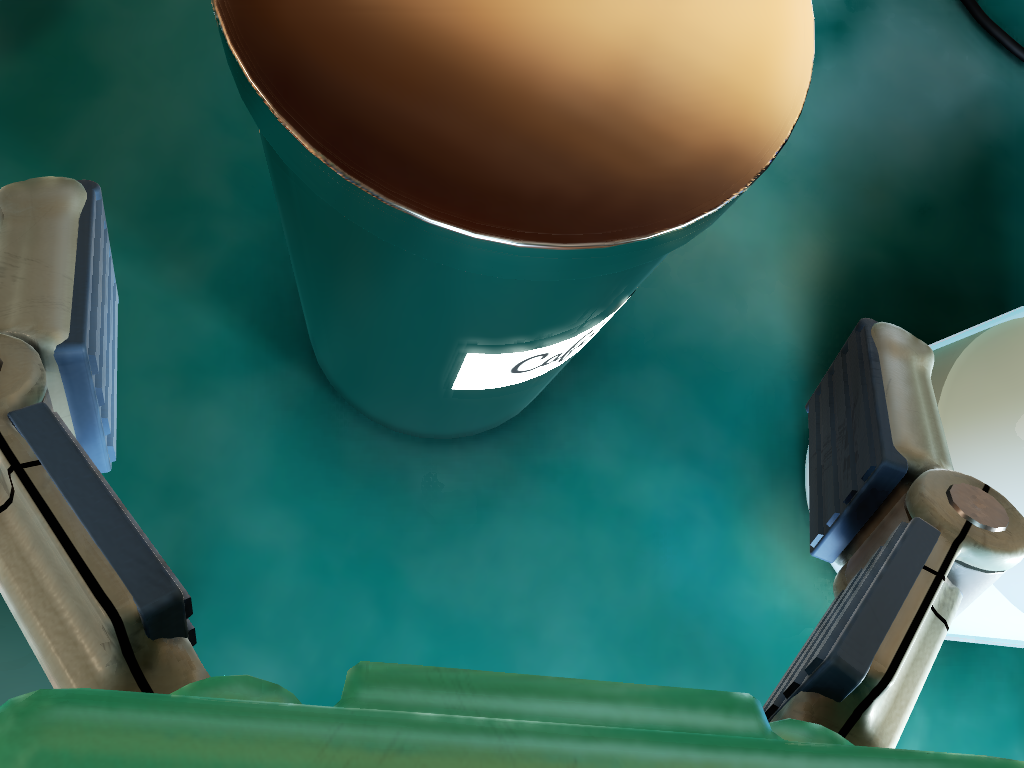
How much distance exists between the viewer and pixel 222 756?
39 millimetres

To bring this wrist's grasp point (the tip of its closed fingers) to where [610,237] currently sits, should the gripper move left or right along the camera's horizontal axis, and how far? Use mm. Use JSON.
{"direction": "right", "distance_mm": 21}

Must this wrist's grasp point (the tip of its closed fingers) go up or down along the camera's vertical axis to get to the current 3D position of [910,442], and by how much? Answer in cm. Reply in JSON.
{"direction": "down", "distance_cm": 2.2}

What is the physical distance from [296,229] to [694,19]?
10.9 cm

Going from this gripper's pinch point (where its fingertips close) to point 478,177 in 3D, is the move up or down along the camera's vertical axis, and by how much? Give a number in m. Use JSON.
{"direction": "up", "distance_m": 0.025}

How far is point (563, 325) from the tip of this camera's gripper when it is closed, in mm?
69

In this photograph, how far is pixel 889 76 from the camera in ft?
1.454

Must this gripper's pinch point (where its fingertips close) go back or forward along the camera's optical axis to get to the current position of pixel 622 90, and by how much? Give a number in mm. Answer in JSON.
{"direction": "forward", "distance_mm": 18}

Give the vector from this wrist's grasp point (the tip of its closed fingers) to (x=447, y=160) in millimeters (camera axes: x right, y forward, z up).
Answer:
(-10, 6, 28)

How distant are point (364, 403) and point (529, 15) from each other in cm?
19.1

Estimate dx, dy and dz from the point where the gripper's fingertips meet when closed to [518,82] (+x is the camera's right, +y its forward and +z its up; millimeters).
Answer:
(4, 14, 46)

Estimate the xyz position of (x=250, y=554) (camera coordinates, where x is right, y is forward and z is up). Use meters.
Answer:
(-0.111, 0.302, -0.072)

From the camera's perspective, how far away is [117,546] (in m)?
0.064

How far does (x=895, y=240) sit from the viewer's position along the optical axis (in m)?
0.411

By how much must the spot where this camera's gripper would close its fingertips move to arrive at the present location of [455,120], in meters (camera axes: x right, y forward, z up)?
(-0.008, 0.009, 0.037)

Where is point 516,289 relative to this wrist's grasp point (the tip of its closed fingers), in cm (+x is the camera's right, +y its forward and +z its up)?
(0.3, 3.3, 0.8)

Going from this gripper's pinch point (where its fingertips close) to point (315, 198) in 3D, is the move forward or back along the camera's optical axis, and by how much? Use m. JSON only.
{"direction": "forward", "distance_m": 0.029}

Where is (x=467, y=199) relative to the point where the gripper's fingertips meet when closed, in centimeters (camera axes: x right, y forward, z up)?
(-0.6, 0.5, 2.1)

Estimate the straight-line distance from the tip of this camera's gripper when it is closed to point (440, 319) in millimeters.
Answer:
58

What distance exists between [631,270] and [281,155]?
0.080 meters
